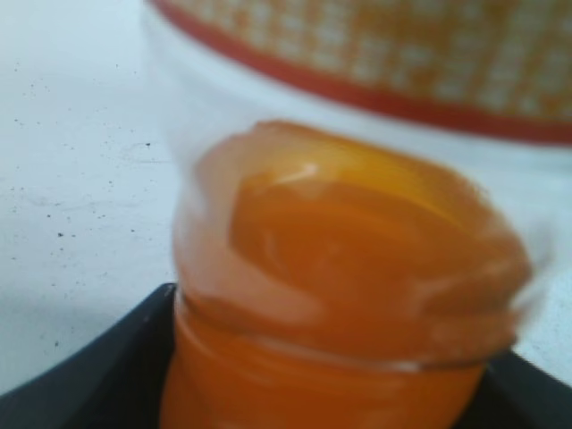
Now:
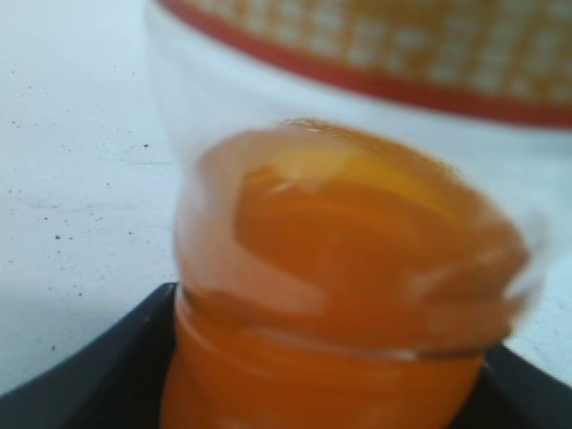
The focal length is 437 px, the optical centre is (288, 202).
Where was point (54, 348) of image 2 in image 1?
[57, 344]
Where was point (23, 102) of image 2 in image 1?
[25, 100]
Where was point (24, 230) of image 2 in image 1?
[27, 227]
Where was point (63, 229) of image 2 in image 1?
[66, 226]
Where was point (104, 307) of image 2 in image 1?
[106, 304]
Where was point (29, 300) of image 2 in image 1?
[31, 297]
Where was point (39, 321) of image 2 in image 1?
[42, 317]
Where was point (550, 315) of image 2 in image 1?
[551, 314]
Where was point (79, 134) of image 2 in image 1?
[81, 132]
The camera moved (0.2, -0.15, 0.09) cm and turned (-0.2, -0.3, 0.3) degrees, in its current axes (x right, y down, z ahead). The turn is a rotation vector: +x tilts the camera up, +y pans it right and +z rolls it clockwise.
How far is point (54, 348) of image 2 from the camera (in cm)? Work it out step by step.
Match in image 1: (57, 344)
Lens distortion: small
Without the rotation = (57, 344) rotated by (0.2, 0.3, -0.3) degrees = (61, 343)
Shift in x = 61 - 54 = 7 px, too small to triangulate
Depth ≈ 16.3 cm
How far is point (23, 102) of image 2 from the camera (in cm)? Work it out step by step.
Match in image 1: (25, 100)
Lens distortion: small
Without the rotation = (25, 100) rotated by (0.2, 0.3, -0.3) degrees = (27, 100)
Shift in x = 27 - 23 = 4 px, too small to triangulate
Depth ≈ 26.9 cm
